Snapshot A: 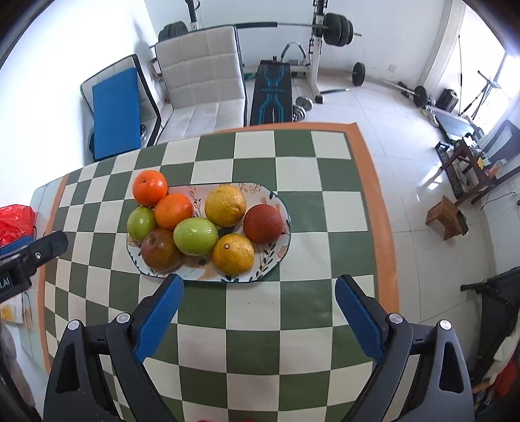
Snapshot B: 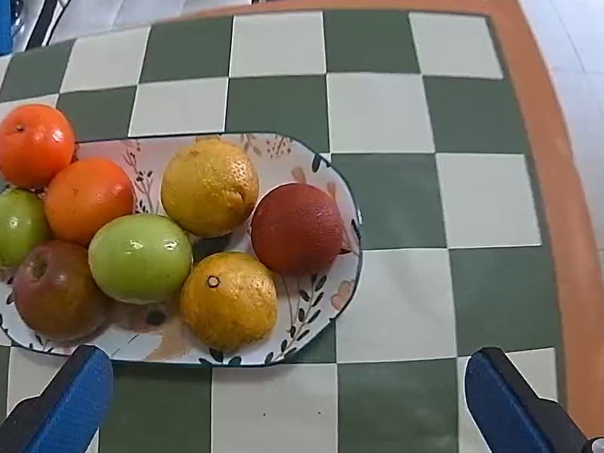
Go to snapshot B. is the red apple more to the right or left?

Left

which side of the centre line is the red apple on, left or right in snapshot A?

Left

